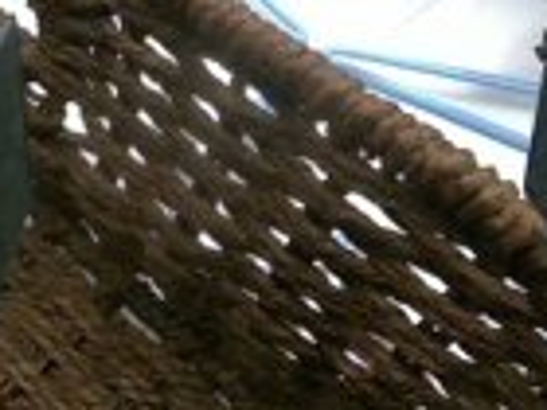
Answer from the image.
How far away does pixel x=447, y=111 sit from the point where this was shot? 305 mm
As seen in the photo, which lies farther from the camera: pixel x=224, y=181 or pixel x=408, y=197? pixel x=224, y=181
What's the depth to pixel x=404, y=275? 154 mm
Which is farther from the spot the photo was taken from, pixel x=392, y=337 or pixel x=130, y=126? pixel x=130, y=126
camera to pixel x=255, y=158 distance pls 167 mm
